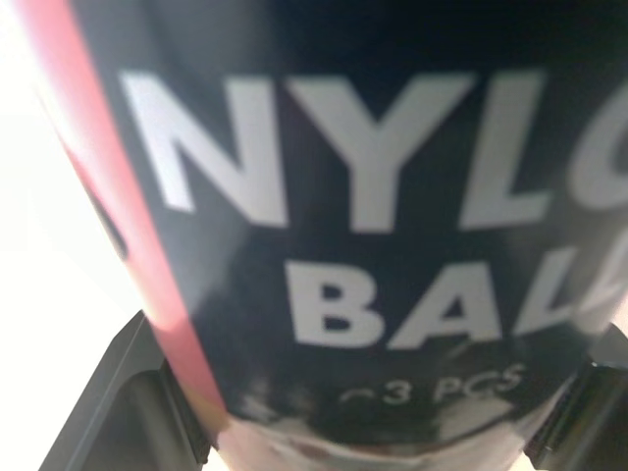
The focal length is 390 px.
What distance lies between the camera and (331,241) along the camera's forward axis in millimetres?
47

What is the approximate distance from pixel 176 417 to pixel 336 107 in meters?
0.058

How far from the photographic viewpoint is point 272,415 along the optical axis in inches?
2.60

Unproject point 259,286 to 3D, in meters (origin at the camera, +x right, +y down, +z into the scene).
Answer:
(-0.007, 0.007, 0.052)

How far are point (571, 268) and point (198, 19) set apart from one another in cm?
5.4

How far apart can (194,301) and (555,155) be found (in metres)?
0.050

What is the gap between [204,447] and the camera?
0.236 feet

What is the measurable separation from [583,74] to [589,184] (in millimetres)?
13

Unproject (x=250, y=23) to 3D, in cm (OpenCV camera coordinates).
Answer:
(-0.6, -2.0, 3.6)

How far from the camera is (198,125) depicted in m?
0.042

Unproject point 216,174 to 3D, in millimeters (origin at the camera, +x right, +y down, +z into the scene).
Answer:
(-11, -7, 45)

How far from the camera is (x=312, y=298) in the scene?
5.1 centimetres

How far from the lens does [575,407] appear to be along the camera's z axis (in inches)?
2.42

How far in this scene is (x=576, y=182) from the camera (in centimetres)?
4.4

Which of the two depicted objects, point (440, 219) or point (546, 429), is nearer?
point (440, 219)

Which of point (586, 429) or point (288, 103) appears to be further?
point (586, 429)

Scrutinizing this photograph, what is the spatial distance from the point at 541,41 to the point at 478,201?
1.6cm

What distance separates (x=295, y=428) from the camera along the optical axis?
67 millimetres

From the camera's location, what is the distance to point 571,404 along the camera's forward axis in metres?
0.062
